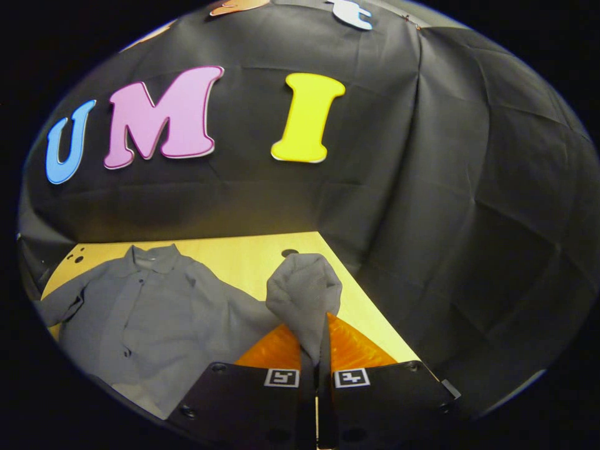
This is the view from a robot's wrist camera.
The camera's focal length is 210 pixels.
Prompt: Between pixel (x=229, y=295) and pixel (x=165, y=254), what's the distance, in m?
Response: 0.289

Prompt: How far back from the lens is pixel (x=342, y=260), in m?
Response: 0.755

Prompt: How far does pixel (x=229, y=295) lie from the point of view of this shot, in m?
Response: 0.389

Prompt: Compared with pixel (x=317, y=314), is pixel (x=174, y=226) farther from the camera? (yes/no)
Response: Yes

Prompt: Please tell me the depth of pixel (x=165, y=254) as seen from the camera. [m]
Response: 0.504

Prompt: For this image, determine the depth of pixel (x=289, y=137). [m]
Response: 0.481

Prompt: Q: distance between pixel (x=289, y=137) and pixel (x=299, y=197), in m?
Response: 0.218

